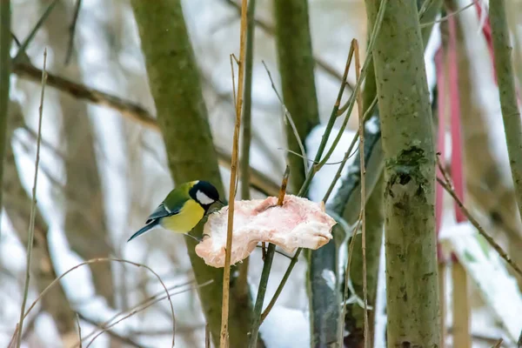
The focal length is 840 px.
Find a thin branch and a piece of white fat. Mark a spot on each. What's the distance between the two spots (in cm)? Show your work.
Thin branch: at (308, 185), depth ≈ 105.3 cm
Piece of white fat: at (265, 228), depth ≈ 105.7 cm
Offset across the image ≈ 7.6 cm
Depth offset = 105.7 - 105.3 = 0.4 cm
Straight-line distance = √(offset across the image² + depth offset²) = √(7.6² + 0.4²) = 7.6 cm
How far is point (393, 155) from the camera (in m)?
1.059
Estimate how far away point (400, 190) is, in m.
1.045
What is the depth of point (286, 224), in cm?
107.3
